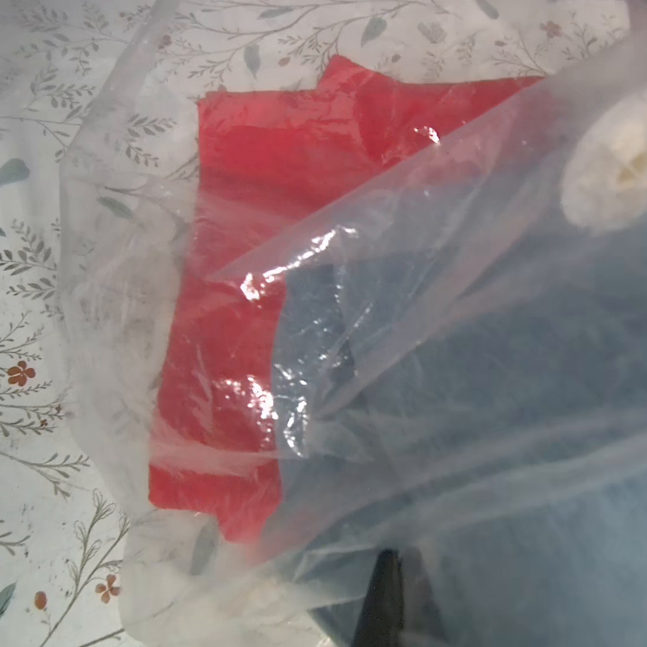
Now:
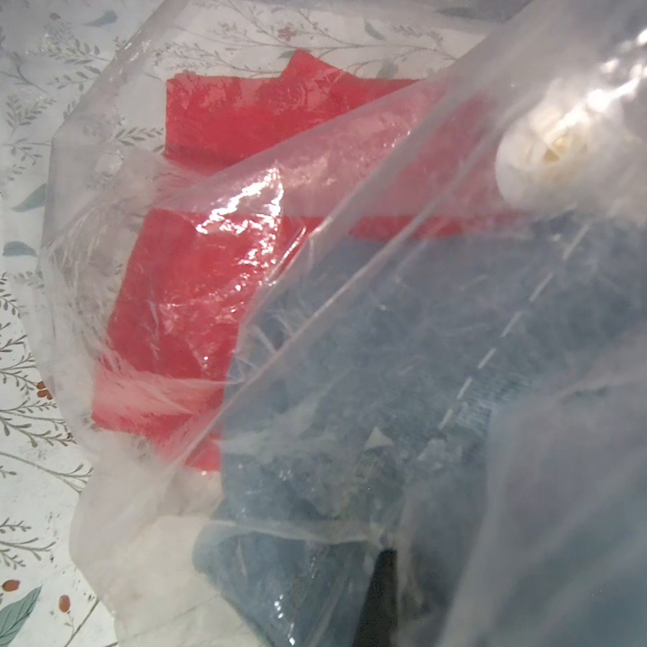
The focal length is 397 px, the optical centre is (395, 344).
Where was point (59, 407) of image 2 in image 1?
[32, 394]
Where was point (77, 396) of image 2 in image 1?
[49, 381]
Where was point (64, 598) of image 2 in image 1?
[40, 594]
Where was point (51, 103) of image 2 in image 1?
[17, 73]
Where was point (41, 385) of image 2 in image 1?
[12, 371]
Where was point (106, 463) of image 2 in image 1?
[81, 451]
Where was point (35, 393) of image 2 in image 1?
[6, 379]
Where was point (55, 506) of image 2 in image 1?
[29, 497]
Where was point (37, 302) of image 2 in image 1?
[6, 284]
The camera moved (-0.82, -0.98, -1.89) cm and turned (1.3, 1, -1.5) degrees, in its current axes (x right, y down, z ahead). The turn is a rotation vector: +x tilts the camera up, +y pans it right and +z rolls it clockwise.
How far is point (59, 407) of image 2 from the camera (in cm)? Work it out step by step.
Match in image 1: (32, 394)
Lens distortion: small
Without the rotation = (32, 394) rotated by (-1.3, -1, 1.5) degrees = (17, 394)
Parallax in x = 17 − 59 = -42 px
Pixels from centre = 17 − 395 = -378 px
Depth = (focal length × move right − pixels from centre × move ahead) ÷ parallax = (397 × (-0.82) − (-378) × (-1.89)) ÷ (-42) = (-325.54 − 714.42) ÷ (-42) = -1039.96 ÷ (-42) = 24.8 cm
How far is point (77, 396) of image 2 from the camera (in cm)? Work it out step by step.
Match in image 1: (49, 381)
Lens distortion: small
Without the rotation = (49, 381) rotated by (-1.3, -1, 1.5) degrees = (35, 381)
Parallax in x = 35 − 77 = -42 px
Pixels from centre = 35 − 395 = -360 px
Depth = (focal length × move right − pixels from centre × move ahead) ÷ parallax = (397 × (-0.82) − (-360) × (-1.89)) ÷ (-42) = (-325.54 − 680.4) ÷ (-42) = -1005.94 ÷ (-42) = 24.0 cm
